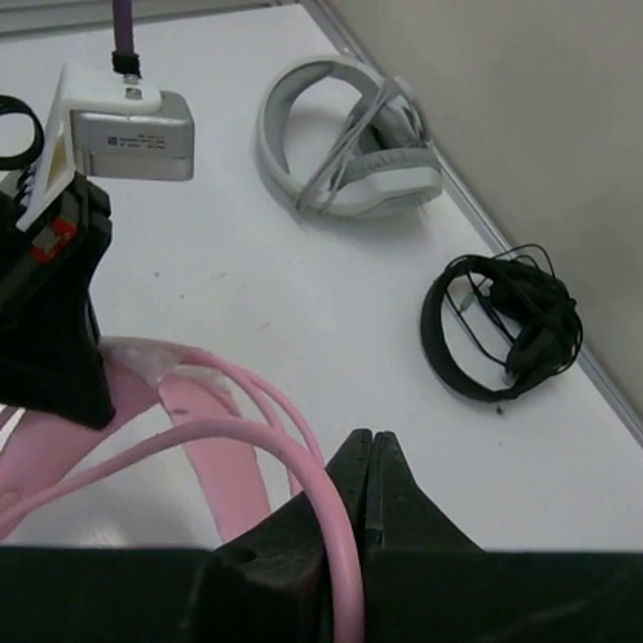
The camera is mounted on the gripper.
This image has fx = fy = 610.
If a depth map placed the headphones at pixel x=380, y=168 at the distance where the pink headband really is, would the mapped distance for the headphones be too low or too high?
too low
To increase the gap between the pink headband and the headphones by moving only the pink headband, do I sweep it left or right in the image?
left
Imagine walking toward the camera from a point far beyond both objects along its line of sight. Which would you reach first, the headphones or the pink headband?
the headphones
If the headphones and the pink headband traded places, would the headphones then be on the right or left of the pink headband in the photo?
left
